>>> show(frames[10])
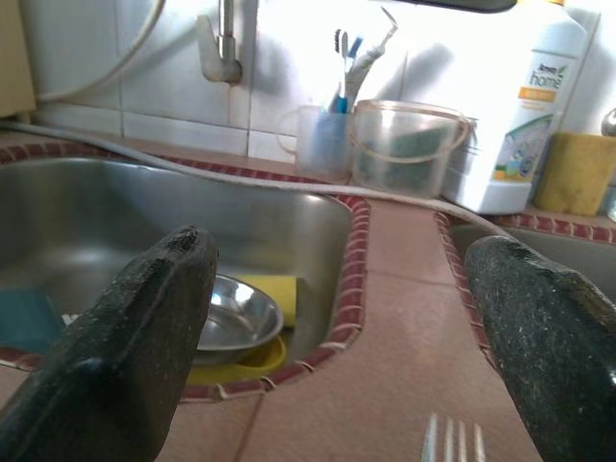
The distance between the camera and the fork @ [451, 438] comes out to 15 cm.
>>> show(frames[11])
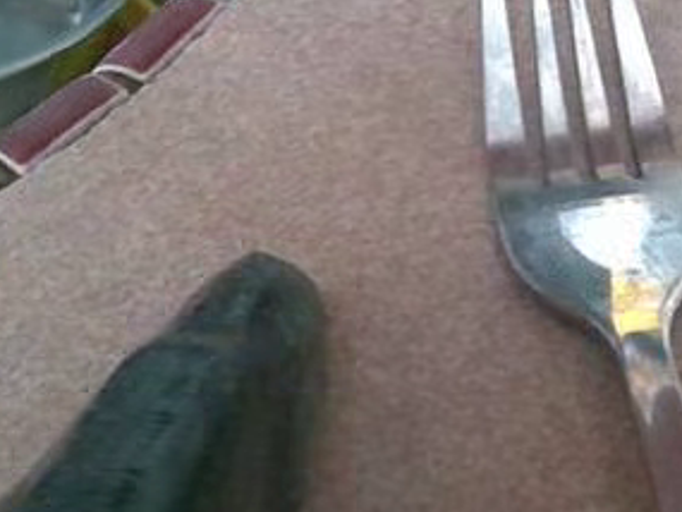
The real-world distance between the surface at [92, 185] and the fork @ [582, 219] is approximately 6 cm.
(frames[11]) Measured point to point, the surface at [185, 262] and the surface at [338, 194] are 2 cm apart.
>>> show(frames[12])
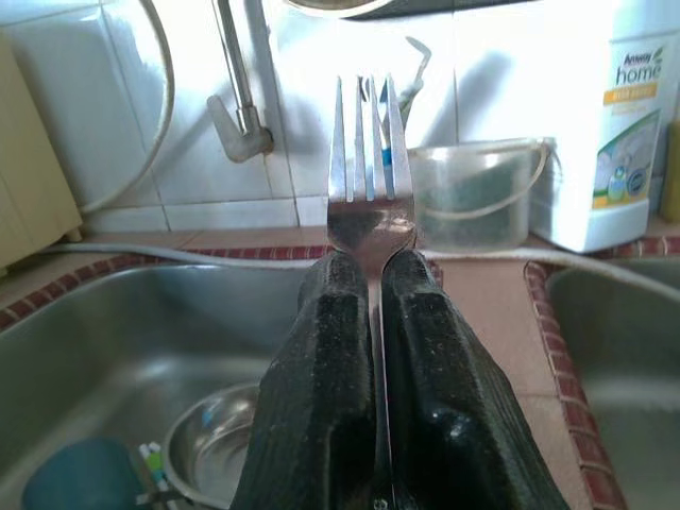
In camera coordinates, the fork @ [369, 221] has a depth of 11 cm.
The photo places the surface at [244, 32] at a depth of 45 cm.
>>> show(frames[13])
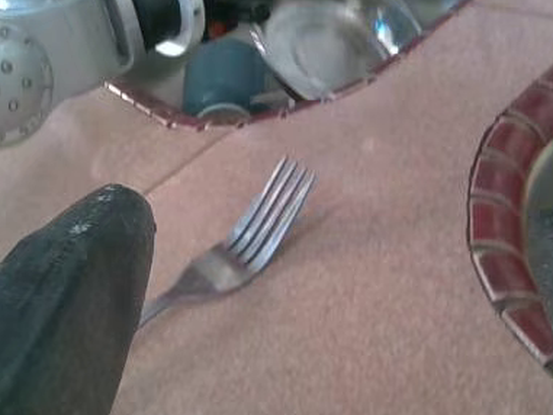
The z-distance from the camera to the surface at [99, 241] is 8 cm.
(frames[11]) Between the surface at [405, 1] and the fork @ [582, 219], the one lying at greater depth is the surface at [405, 1].
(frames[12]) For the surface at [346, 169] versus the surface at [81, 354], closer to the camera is the surface at [346, 169].
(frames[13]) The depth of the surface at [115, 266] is 8 cm.
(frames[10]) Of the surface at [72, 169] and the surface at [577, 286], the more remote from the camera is the surface at [72, 169].
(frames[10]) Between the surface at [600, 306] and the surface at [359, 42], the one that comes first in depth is the surface at [600, 306].
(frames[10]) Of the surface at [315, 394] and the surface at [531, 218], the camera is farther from the surface at [531, 218].
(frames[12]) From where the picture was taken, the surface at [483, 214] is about 35 cm away.
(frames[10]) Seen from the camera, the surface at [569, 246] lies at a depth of 42 cm.
